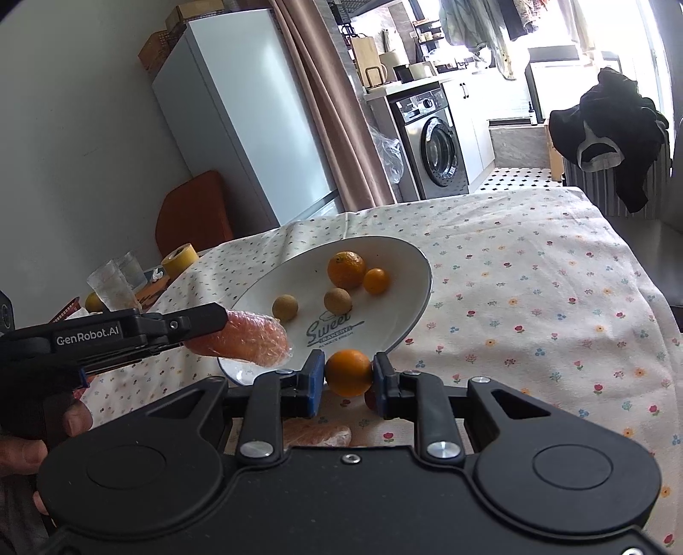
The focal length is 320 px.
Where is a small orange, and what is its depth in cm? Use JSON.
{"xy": [347, 369], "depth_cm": 12.4}
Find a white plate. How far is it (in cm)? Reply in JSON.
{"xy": [378, 322], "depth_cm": 27.3}
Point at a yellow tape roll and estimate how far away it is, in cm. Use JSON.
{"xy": [183, 257], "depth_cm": 58.3}
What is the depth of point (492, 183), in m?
2.152
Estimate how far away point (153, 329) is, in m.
0.135
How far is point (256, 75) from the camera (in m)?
0.924
